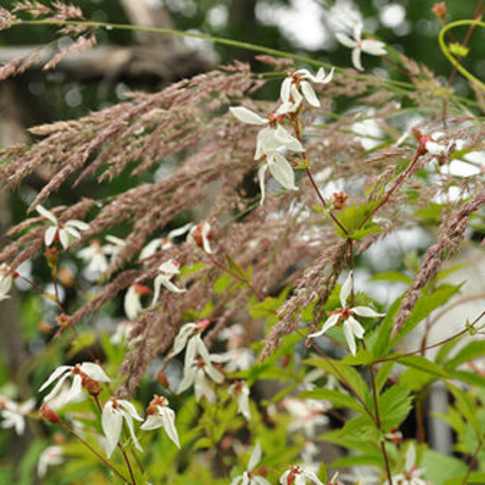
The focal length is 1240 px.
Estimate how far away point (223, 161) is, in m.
0.623
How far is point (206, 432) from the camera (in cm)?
66.9
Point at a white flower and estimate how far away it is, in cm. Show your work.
Pixel: (271, 147)
Opposite edges: (246, 108), (288, 189)
Apparent size = sqrt((288 - 246)**2 + (189 - 108)**2) = 91 px
Physical size ~ 3.5 cm
Depth = focal length * physical size / apparent size = 1240 * 3.5 / 91 = 47.7 cm
